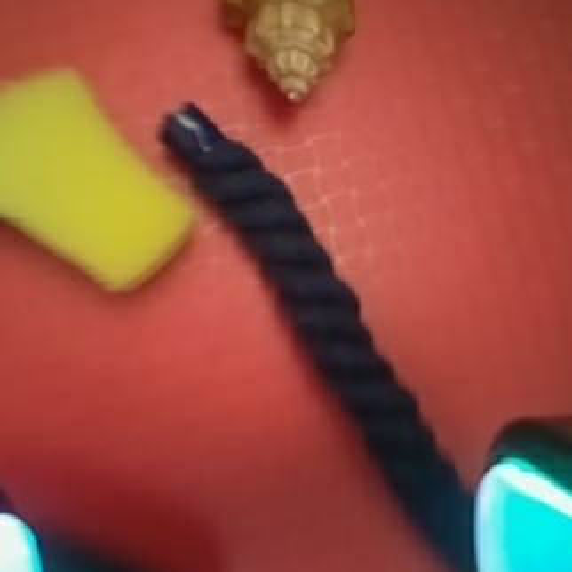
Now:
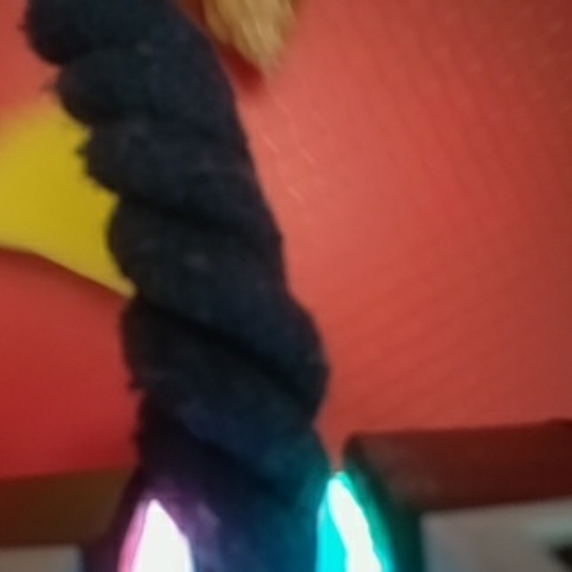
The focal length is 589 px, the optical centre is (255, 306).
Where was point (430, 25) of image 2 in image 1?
[488, 99]
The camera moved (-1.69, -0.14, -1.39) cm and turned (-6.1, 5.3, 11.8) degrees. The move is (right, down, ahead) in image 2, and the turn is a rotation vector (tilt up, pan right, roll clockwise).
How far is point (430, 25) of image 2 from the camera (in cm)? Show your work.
In image 1: (488, 99)
Lens distortion: too large to triangulate
Depth by eye ≈ 17.3 cm
